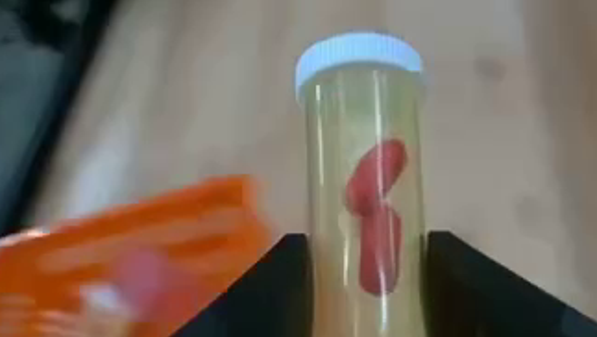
From this vantage point, how far off is the yellowish pill bottle @ (366, 236) in centimeters? Roughly is fine. Write numbers in words. Ten centimetres
Taking depth into account, what's the distance between the yellowish pill bottle @ (366, 236) and point (37, 204) in centimeters? Roughly is fine. Write numbers in words. Thirty-five centimetres
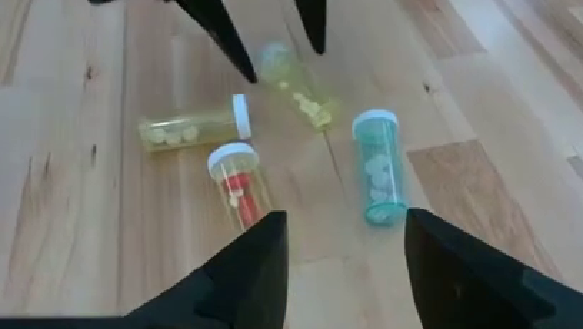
From this vantage point, how far off is the white cap @ (242, 115) in centimeters? Roughly is fine. Write numbers in words. Twenty-six centimetres
Taking depth into account, what's the distance between the white cap @ (242, 115) and point (499, 29) in centimeters? Roughly is fine. Write numbers in words. Twenty-two centimetres
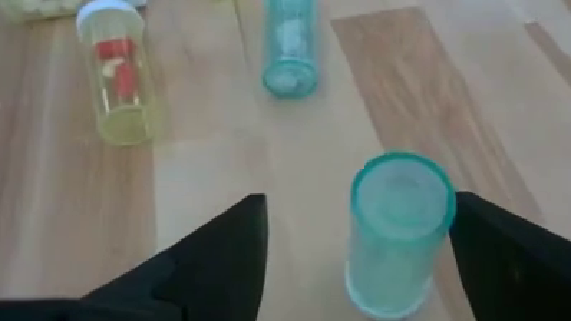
From this vantage point, how far off is point (43, 42) in centimeters? Roughly is fine. Write numbers in words. Twenty-two centimetres
Taking depth into account, what's the distance between point (165, 95) and the pale teal bottle @ (398, 232) in centimeters? Roughly is fine. Write numbers in words. Fourteen centimetres
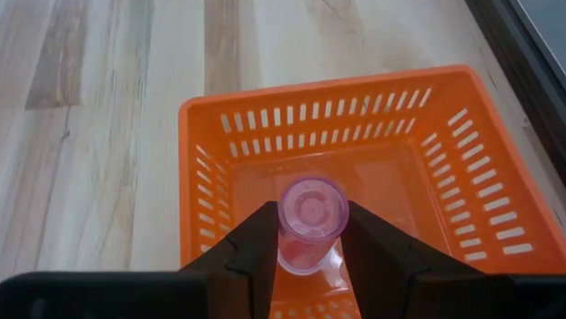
From this vantage point, how far off is the pink pill bottle @ (309, 221) in centimeters? Roughly is fine. Write numbers in words. Nine centimetres
Taking depth into account, what's the distance between point (55, 187) and the pink pill bottle @ (309, 221) in centimeters? Roughly is fine. Write numbers in words. Eighteen centimetres
